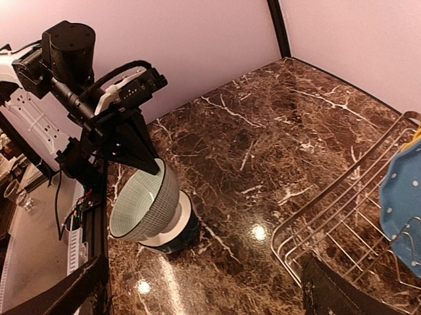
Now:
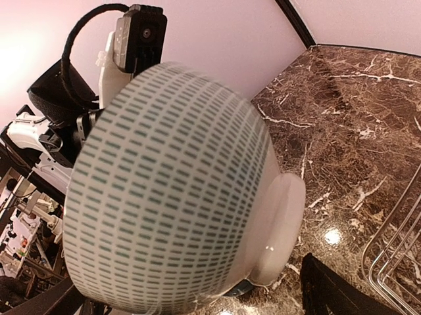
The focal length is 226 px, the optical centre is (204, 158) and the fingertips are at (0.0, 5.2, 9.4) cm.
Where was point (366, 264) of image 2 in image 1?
[275, 243]
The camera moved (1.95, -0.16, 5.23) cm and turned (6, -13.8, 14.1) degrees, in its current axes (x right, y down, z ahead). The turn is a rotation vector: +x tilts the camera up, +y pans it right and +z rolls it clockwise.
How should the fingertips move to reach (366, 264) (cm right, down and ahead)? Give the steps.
Match in image 1: (275, 243)
Lens distortion: too large to triangulate
Estimated depth ≈ 20.1 cm
Right of the camera ≈ 19.4 cm
Down from the camera ≈ 12.7 cm
Offset = (right, down, depth) - fingertips = (19.4, 12.7, 20.1) - (0.0, 5.2, 9.4) = (19.4, 7.5, 10.7) cm
Between the fingers? no
